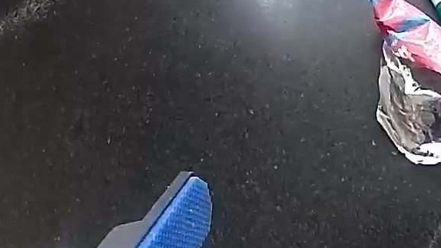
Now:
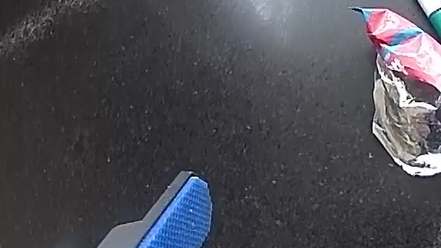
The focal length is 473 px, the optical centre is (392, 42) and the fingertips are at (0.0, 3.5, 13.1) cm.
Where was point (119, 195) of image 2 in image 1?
[118, 177]
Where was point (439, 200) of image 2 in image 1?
out of view
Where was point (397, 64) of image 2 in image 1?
[404, 51]
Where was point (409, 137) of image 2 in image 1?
[413, 125]
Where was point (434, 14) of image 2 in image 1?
out of view
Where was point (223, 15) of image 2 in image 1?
out of view
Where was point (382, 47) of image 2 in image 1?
[390, 33]
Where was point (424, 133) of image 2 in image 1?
[429, 122]
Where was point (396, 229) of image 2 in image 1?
[397, 217]
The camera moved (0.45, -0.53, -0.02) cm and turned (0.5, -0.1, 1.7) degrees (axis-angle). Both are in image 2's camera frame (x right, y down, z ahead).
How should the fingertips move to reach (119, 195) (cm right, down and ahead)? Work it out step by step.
Match in image 1: (118, 177)
Lens distortion: too large to triangulate
Depth ≈ 27.6 cm
Right of the camera ≈ -19.0 cm
Down from the camera ≈ 10.6 cm
From the fingertips = (right, down, depth) − fingertips = (-19.0, 10.6, 27.6) − (0.0, 3.5, 13.1) = (-19.0, 7.1, 14.5) cm
Between the fingers? no
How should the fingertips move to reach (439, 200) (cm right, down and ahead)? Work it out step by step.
Match in image 1: out of view, so can't triangulate
Depth ≈ 27.3 cm
Right of the camera ≈ 2.8 cm
Down from the camera ≈ 9.5 cm
From the fingertips = (right, down, depth) − fingertips = (2.8, 9.5, 27.3) − (0.0, 3.5, 13.1) = (2.8, 6.0, 14.2) cm
Between the fingers? no
